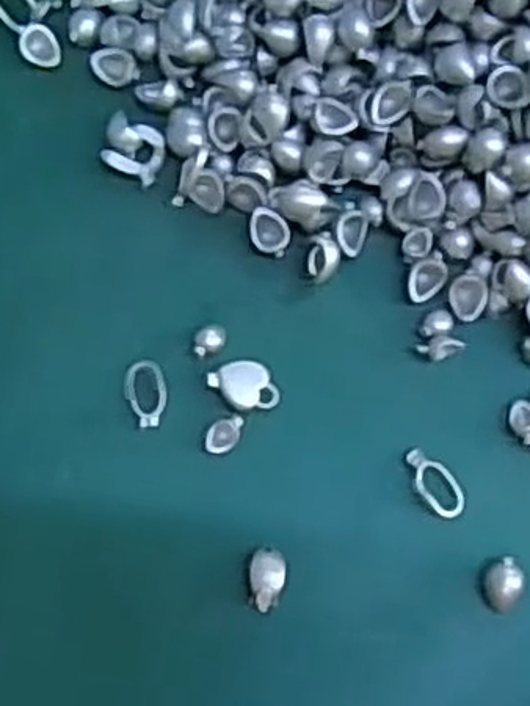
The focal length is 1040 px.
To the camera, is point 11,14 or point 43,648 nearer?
point 43,648

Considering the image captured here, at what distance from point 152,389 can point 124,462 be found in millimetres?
20

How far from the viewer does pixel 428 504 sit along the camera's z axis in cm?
27.1

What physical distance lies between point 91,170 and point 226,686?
0.468 ft

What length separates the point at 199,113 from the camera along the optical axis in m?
0.29

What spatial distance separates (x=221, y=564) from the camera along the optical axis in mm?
266

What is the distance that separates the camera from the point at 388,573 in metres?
0.27

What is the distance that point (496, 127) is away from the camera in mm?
278

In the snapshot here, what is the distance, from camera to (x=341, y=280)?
0.29m

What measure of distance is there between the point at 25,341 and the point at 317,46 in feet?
0.37

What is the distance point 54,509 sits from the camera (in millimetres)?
267

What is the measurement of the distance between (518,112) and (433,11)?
0.03 meters

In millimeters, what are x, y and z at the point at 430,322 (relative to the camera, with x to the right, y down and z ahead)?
(44, -8, 282)

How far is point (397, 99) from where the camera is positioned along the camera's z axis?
0.924 ft

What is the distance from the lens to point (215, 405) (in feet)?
0.89

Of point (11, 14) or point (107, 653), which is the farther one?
point (11, 14)

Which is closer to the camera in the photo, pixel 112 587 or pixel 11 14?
pixel 112 587

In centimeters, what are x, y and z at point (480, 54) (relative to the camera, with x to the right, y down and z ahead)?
(5.6, -7.8, 27.8)

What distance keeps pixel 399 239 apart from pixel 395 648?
4.31 inches

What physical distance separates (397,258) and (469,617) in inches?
3.84

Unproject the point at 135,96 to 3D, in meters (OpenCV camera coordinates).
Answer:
(-0.037, -0.072, 0.292)
